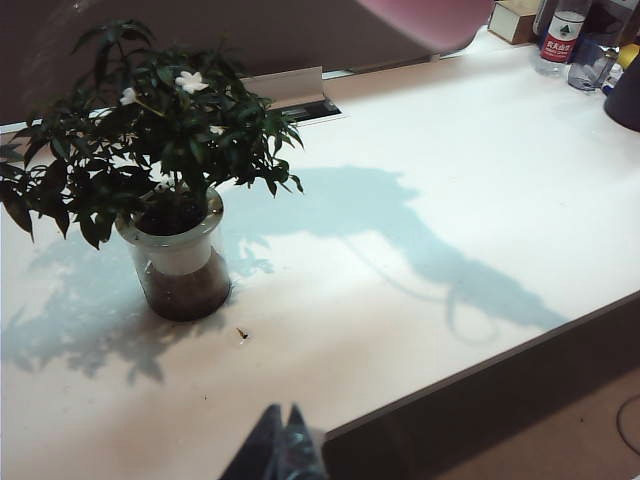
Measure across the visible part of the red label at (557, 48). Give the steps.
Physical size ≈ 6.3 cm
Edge pixels: (542, 46), (570, 51)
Apparent size = √((570 − 542)² + (51 − 46)²) = 28 px
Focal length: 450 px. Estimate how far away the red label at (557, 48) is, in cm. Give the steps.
Distance = focal length × physical size / apparent size = 450 × 6.3 / 28 = 101.2 cm
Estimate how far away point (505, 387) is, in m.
1.336
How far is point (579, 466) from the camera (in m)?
1.189
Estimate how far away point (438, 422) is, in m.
1.251
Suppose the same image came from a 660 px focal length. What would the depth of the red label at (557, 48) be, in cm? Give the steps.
Distance = focal length × physical size / apparent size = 660 × 6.3 / 28 = 148.5 cm
